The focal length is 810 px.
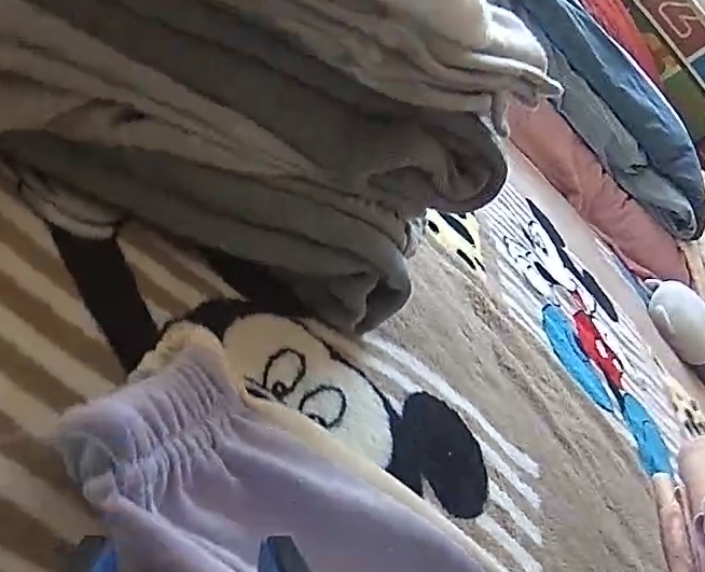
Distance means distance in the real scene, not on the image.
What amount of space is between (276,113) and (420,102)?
0.173ft

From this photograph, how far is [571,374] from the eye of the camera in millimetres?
557

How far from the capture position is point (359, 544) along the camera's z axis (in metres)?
0.21

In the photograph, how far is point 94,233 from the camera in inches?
10.30

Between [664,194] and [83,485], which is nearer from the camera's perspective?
[83,485]

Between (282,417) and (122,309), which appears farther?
(122,309)

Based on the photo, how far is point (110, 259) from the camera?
260 millimetres

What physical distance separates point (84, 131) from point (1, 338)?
77 millimetres

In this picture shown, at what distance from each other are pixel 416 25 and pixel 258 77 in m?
0.06

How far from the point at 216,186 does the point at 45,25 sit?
0.09 meters

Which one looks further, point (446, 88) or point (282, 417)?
point (446, 88)

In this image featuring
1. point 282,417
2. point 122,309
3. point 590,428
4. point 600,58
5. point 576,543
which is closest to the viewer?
point 282,417

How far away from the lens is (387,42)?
10.54 inches

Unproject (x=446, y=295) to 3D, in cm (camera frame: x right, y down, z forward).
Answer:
(5.5, 0.5, 46.4)

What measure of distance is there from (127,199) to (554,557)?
249 mm

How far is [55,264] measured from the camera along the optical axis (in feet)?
0.77

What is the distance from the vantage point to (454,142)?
31.8cm

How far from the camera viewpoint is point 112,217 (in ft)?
0.90

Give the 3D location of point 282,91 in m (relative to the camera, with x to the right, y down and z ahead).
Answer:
(-0.023, -0.068, 0.276)

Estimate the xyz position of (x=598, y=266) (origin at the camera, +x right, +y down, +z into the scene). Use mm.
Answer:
(298, -28, 940)

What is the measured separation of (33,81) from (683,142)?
3.909 ft

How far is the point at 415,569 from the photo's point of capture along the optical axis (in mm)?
210

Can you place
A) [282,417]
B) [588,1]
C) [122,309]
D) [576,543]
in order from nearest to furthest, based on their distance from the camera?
[282,417]
[122,309]
[576,543]
[588,1]
